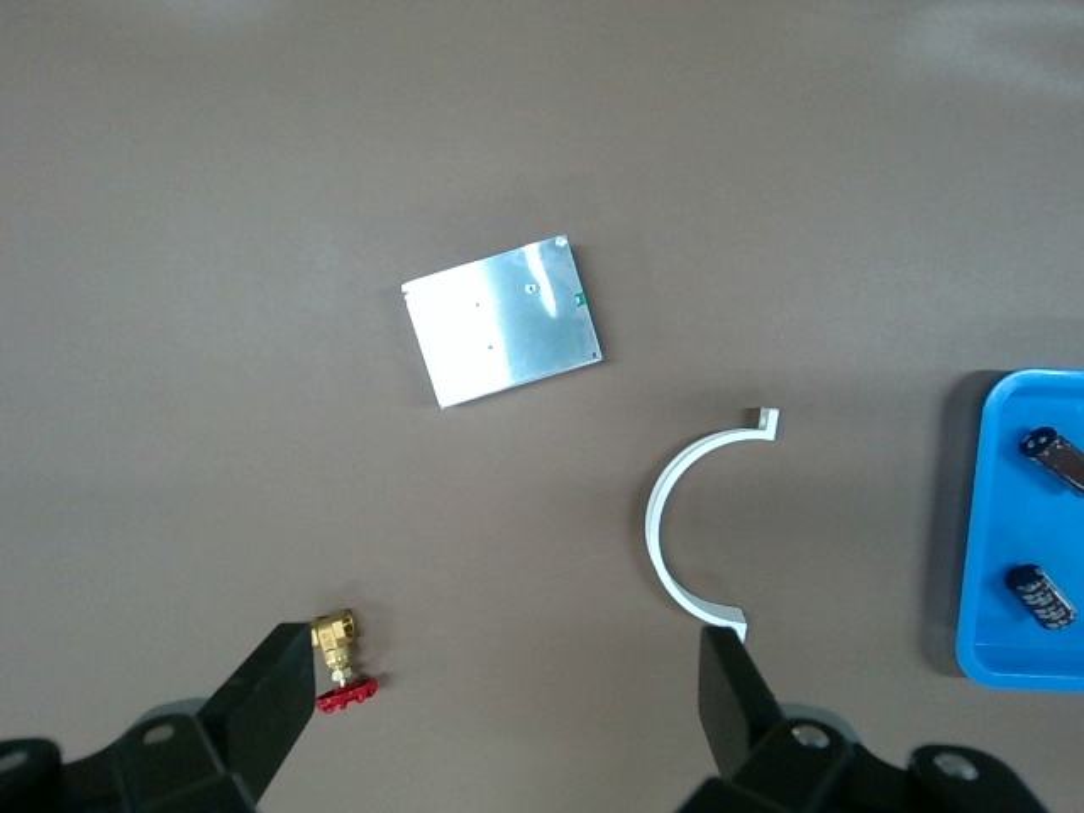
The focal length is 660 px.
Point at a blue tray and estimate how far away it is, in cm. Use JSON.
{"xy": [1025, 515], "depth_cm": 54.9}
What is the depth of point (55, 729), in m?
0.568
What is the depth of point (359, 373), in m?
0.538
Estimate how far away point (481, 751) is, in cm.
57.2
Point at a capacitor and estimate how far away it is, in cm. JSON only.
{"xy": [1047, 605], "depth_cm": 52.7}
